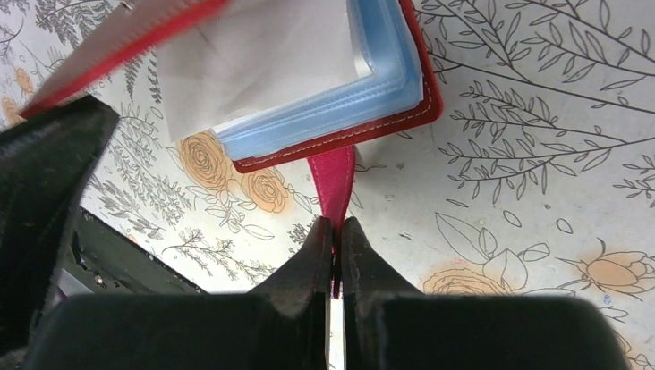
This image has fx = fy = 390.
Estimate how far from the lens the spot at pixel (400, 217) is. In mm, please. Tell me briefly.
The spot at pixel (400, 217) lies at roughly 154mm from the camera.
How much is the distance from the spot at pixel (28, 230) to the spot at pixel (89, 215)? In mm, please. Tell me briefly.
The distance of the spot at pixel (28, 230) from the spot at pixel (89, 215) is about 229mm.
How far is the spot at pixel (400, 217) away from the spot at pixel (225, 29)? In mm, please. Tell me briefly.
As the crow flies, the spot at pixel (400, 217) to the spot at pixel (225, 29) is 93mm.
